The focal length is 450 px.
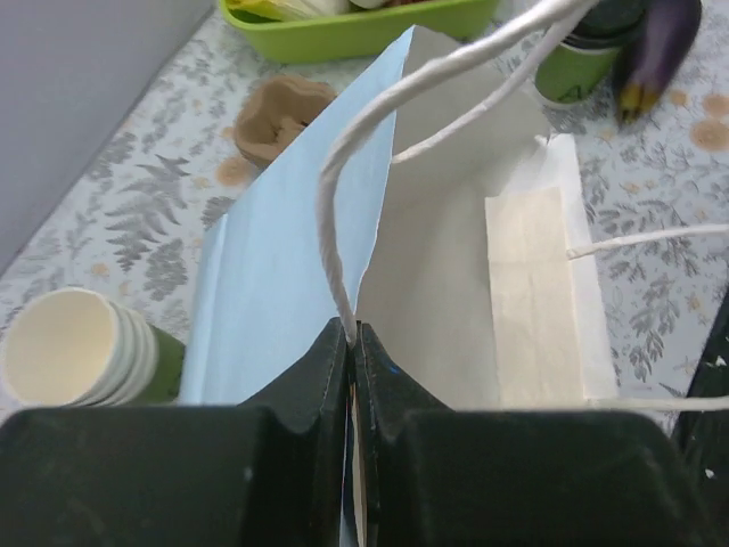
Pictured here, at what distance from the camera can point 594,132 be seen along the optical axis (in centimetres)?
49.1

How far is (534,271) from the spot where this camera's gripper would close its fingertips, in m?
0.12

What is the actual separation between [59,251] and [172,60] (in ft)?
0.97

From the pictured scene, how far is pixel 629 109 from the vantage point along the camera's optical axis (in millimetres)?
465

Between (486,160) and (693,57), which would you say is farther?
(693,57)

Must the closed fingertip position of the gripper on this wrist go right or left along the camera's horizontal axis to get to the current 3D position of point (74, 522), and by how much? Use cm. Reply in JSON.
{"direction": "left", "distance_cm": 1.6}

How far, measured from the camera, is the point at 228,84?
582 mm

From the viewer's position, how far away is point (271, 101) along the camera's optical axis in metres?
0.50

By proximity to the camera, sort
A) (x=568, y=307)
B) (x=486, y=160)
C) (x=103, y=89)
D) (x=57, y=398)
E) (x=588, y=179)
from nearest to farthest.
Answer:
(x=568, y=307) < (x=486, y=160) < (x=57, y=398) < (x=588, y=179) < (x=103, y=89)

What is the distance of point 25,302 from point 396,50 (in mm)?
540

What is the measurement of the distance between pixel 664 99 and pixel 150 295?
61.4 cm

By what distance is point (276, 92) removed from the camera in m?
0.49

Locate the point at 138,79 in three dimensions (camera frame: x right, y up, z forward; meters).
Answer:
(-0.295, 0.269, 0.601)

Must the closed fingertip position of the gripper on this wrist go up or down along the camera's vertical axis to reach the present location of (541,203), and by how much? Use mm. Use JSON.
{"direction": "up", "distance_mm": 58}

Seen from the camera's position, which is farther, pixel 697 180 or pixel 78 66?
pixel 78 66

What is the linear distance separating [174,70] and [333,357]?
0.63 m

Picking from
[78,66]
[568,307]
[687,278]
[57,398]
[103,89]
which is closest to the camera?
[568,307]

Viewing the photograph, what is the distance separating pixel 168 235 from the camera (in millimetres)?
520

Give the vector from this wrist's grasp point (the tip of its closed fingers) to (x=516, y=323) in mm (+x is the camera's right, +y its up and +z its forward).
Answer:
(83, -5, 76)

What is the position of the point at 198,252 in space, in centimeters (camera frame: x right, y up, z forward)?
(-17.8, 2.9, 50.7)

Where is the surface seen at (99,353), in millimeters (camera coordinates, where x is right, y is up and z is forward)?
(-181, -54, 313)

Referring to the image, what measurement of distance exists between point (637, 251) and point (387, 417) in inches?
18.32

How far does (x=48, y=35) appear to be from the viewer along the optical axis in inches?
19.14

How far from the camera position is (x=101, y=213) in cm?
54.3

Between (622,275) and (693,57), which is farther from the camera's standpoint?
(693,57)

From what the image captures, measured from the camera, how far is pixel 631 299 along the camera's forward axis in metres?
0.43

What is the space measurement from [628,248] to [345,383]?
451mm
